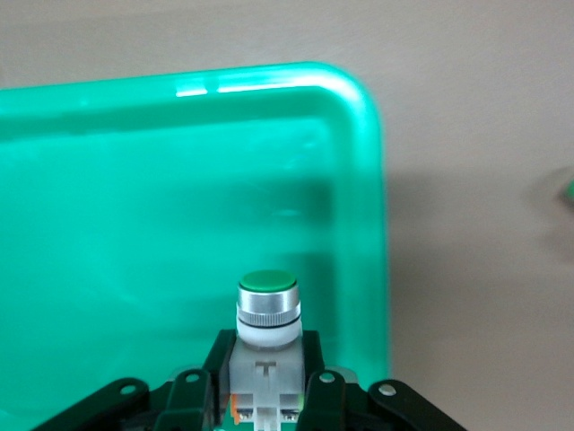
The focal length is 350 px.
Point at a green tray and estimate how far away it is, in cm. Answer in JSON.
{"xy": [152, 189], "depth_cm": 21.4}
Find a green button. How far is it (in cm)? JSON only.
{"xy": [262, 282], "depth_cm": 14.7}
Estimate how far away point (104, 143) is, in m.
0.210
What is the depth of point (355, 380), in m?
0.146
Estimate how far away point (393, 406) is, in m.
0.101
